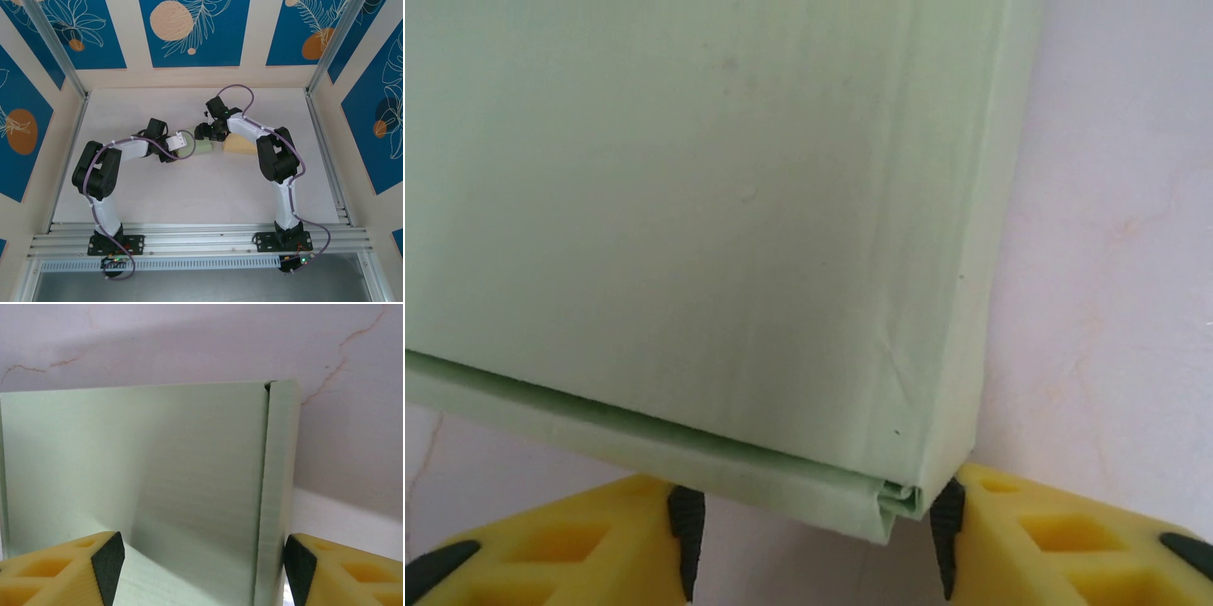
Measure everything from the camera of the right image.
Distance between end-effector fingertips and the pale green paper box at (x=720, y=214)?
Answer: 2.2 inches
